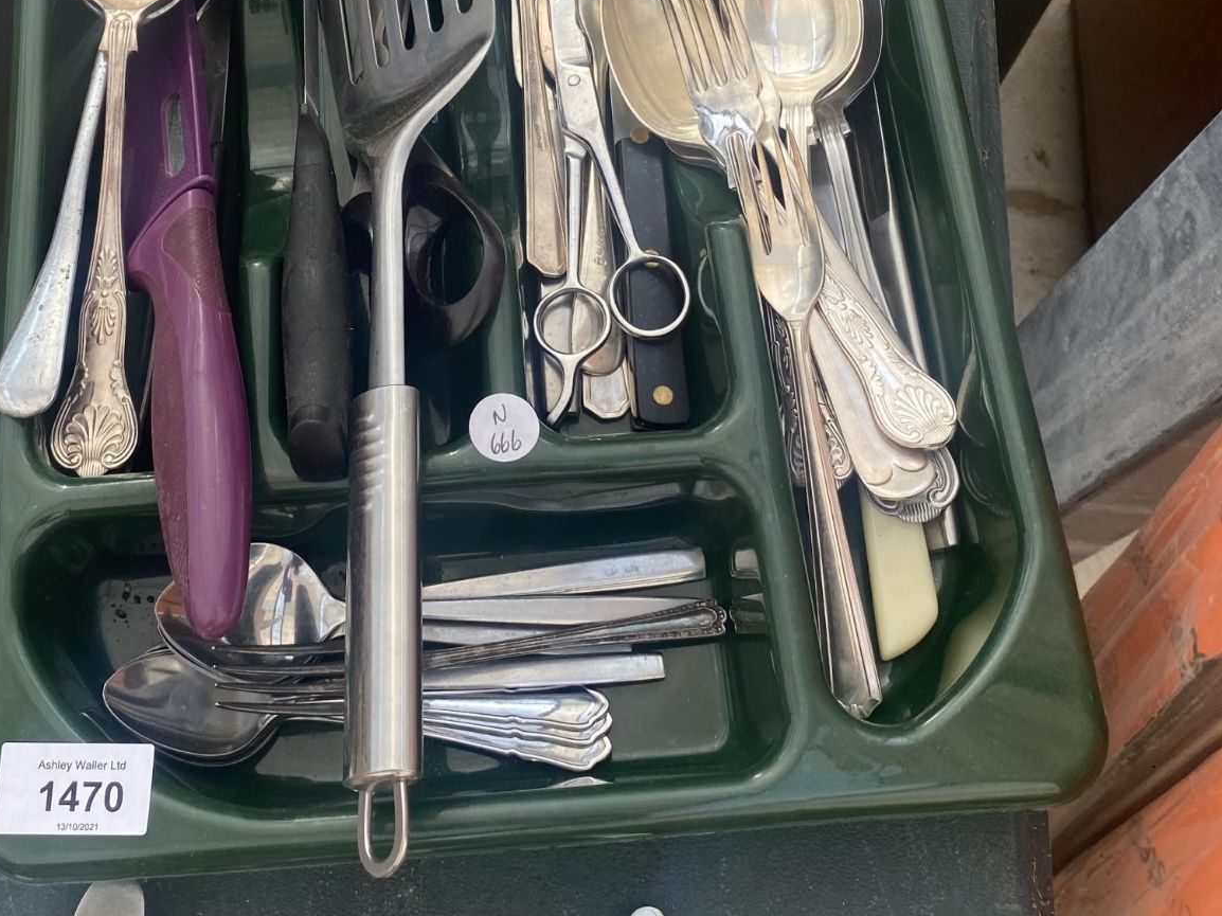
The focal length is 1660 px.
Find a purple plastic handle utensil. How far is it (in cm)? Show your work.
Position in the image: (186, 325)
Endpoints: (162, 20), (216, 630)
Apparent span = sqrt((216 - 162)^2 + (630 - 20)^2) = 612 px
Physical span ≈ 18.0 cm
Depth = focal length * physical span / apparent span = 1660 * 18.0 / 612 = 48.8 cm
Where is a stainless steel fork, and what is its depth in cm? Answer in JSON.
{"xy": [777, 276], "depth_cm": 53.8}
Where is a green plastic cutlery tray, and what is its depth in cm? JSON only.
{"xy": [574, 478], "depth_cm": 51.3}
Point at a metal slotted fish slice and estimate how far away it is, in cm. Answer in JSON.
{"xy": [388, 106], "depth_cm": 53.8}
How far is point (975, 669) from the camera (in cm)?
48.5
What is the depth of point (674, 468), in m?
0.510
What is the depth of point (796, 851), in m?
0.519
